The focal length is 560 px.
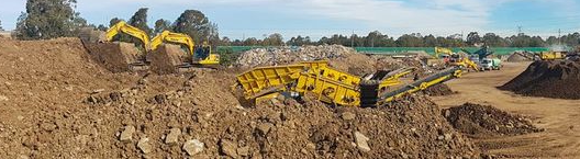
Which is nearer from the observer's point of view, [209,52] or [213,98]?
[213,98]

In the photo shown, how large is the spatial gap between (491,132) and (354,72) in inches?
755

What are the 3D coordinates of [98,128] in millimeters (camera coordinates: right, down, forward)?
(-2641, 681, 7998)

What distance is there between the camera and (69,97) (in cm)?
909

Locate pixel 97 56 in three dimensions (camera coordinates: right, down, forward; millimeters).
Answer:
(-5383, -655, 16153)

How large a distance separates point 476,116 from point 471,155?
4.53 meters

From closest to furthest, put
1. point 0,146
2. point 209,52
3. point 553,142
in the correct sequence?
1. point 0,146
2. point 553,142
3. point 209,52

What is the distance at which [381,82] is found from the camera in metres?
13.5

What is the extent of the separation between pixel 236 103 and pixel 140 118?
2216 millimetres

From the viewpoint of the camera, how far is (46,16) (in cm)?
5160

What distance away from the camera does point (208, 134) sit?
27.8 feet

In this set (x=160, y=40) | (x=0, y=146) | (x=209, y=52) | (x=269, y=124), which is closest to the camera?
(x=0, y=146)

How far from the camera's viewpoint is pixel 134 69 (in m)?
19.1

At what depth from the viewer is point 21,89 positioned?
8871 mm

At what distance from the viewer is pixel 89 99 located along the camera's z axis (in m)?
8.90

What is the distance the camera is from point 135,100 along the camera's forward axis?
876cm

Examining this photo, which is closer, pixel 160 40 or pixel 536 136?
pixel 536 136

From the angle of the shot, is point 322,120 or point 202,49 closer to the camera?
point 322,120

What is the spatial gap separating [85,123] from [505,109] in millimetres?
15931

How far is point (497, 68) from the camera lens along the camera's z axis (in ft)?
141

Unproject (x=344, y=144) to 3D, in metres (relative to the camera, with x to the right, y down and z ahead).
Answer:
(0.89, 1.05, 9.13)

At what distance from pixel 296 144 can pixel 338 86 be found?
4.14 m

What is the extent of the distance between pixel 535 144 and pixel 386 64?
94.3 feet
